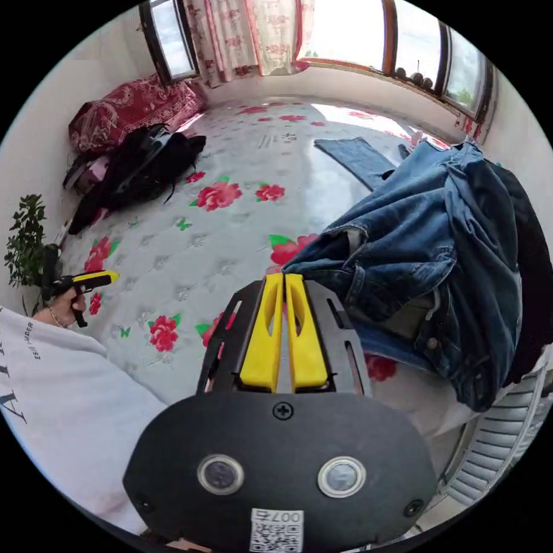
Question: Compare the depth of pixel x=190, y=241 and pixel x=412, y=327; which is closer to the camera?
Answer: pixel x=412, y=327

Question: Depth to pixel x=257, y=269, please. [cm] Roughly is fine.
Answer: 36

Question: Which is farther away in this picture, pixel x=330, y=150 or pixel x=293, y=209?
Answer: pixel x=330, y=150

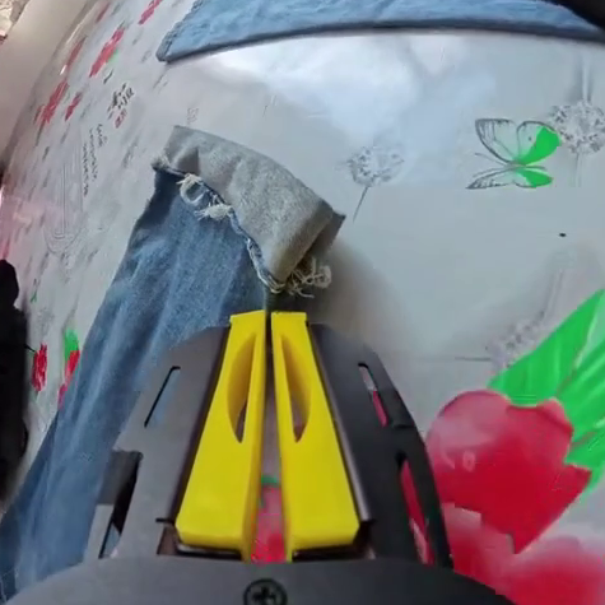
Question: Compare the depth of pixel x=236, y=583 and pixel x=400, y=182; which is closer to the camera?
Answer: pixel x=236, y=583

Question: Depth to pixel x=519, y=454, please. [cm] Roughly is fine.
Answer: 14

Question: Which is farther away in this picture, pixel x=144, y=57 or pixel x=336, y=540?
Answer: pixel x=144, y=57

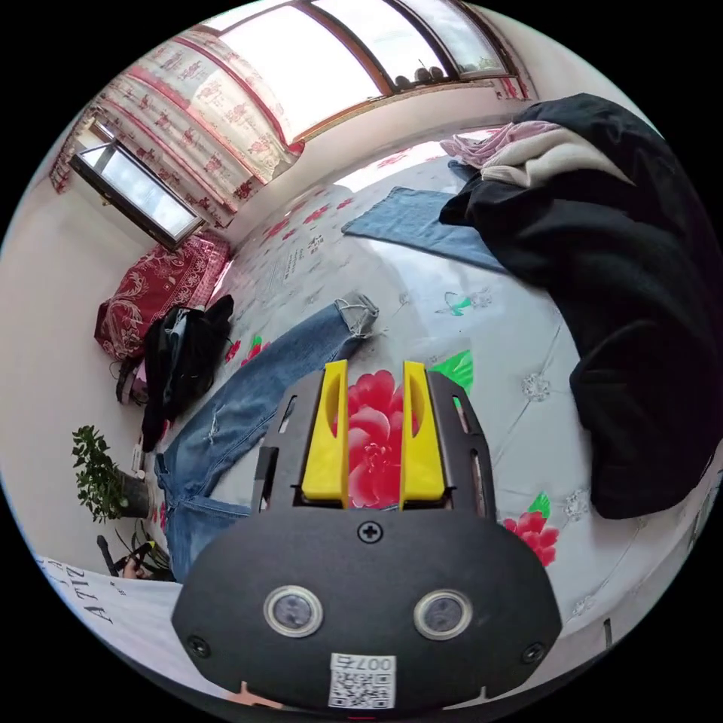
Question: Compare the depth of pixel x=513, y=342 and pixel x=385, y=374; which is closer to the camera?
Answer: pixel x=513, y=342

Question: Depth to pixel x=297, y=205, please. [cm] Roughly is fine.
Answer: 111

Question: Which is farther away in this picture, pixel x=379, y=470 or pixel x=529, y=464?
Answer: pixel x=379, y=470

